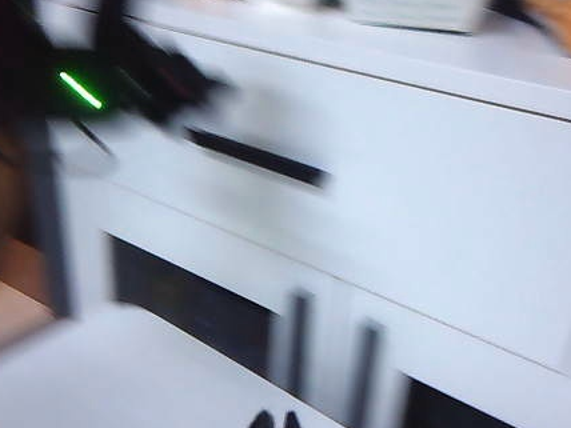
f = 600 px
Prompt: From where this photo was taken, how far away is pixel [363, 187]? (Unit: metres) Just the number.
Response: 0.490

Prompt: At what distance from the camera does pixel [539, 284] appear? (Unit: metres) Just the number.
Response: 0.429

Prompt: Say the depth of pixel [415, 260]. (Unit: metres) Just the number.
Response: 0.486

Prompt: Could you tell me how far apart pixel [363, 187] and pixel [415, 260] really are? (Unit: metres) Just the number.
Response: 0.073

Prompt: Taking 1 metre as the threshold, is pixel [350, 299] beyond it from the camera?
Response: Nope

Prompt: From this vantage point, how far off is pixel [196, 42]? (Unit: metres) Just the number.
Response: 0.538

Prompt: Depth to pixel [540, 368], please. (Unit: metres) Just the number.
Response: 0.456

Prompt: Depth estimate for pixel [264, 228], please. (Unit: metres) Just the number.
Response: 0.580

